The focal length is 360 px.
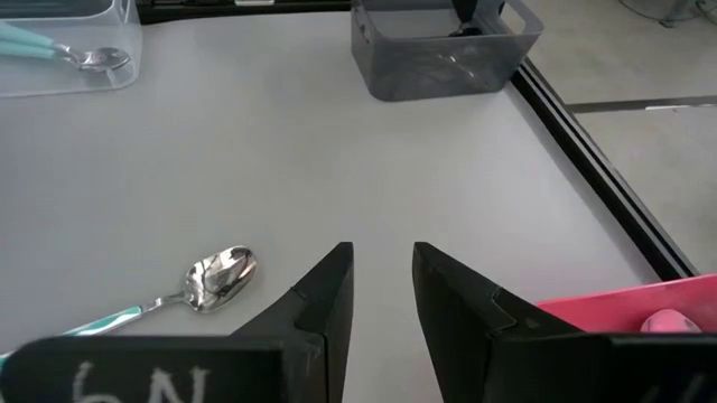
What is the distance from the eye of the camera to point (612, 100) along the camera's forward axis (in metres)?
1.892

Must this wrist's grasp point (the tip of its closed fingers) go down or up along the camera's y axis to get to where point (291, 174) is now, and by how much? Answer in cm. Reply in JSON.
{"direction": "up", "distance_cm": 4.1}

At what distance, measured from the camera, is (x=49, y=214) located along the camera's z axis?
0.962 feet

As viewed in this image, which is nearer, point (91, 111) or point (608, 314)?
point (608, 314)

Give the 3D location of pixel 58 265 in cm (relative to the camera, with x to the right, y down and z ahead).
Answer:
(-22.4, 5.2, 27.0)

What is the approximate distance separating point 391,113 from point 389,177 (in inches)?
3.65

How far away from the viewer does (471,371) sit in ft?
0.226

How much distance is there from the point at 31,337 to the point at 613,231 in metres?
0.478

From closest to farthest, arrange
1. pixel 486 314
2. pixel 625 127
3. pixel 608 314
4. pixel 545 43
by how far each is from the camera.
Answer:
pixel 486 314 → pixel 608 314 → pixel 625 127 → pixel 545 43

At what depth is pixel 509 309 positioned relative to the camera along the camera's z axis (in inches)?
2.64

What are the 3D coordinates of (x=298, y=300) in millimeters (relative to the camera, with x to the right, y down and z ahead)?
(-11, 19, 68)

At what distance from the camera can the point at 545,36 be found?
2.200 m

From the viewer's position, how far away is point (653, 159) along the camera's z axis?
1655 millimetres

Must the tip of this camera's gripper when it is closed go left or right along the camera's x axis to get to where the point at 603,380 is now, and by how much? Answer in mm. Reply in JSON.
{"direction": "right", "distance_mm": 16}

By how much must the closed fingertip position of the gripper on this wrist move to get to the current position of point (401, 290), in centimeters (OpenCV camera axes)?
(2.6, 5.5, 17.9)

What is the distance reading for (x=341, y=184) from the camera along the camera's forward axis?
34.2 cm

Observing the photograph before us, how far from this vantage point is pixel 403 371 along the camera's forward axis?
0.253 meters

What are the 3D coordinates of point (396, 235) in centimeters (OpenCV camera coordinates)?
(3.5, 3.3, 31.6)

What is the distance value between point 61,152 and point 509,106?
0.473 meters

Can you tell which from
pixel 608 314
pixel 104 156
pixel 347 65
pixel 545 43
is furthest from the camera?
pixel 545 43

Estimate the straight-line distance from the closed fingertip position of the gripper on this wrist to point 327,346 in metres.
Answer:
0.056

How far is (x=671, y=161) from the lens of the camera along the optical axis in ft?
5.454

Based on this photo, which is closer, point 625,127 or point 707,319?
point 707,319

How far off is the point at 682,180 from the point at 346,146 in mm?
1913

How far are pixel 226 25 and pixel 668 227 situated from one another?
5.753 ft

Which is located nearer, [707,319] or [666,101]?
[707,319]

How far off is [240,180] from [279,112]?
0.098m
